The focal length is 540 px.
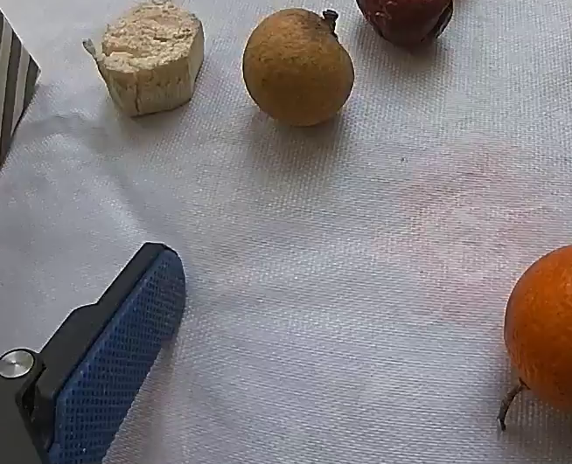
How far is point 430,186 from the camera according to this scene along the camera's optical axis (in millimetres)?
120

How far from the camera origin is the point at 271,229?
123 millimetres

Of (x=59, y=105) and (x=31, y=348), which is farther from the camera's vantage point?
(x=59, y=105)

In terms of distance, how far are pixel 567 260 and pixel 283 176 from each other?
68 millimetres

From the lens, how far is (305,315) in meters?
0.114

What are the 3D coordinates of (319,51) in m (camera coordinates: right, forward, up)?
(0.007, 0.113, 0.039)

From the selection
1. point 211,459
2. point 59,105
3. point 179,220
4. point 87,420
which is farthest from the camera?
point 59,105

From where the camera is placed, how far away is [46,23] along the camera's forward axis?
169 mm

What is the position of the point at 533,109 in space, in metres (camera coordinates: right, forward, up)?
(0.062, 0.122, 0.029)

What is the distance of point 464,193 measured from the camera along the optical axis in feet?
0.385

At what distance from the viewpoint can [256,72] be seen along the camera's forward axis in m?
0.117

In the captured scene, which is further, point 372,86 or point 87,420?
point 372,86

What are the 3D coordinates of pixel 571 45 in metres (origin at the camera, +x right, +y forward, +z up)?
(0.078, 0.126, 0.050)

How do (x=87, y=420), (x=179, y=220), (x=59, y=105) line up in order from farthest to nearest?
(x=59, y=105) → (x=179, y=220) → (x=87, y=420)

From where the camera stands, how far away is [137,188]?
0.441 ft

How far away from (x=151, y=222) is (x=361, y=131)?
2.21 inches

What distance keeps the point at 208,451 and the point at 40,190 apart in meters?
0.082

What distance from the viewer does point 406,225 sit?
0.118 meters

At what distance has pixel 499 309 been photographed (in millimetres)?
106

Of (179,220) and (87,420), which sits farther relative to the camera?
(179,220)

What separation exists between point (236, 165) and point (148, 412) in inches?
2.45

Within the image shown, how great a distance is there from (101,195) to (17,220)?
0.028 meters

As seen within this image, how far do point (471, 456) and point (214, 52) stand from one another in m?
0.122
